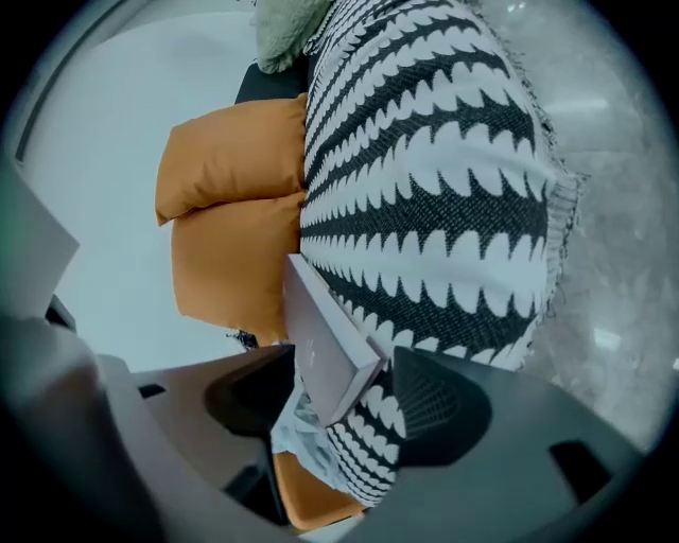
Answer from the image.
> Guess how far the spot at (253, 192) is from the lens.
328 mm
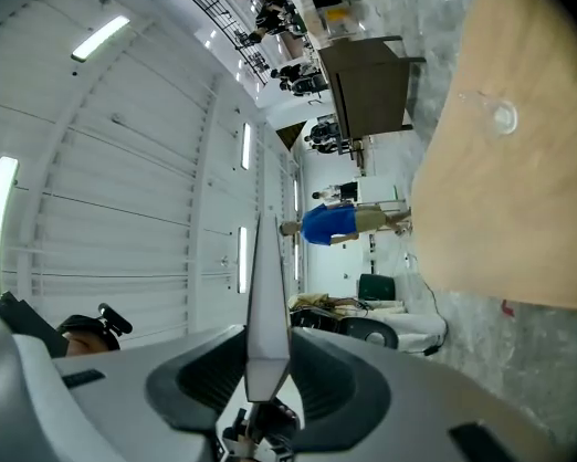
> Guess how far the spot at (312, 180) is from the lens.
5978 mm
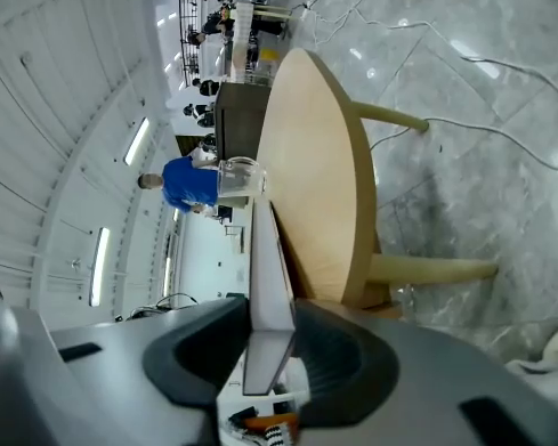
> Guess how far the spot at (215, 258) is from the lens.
5393 mm
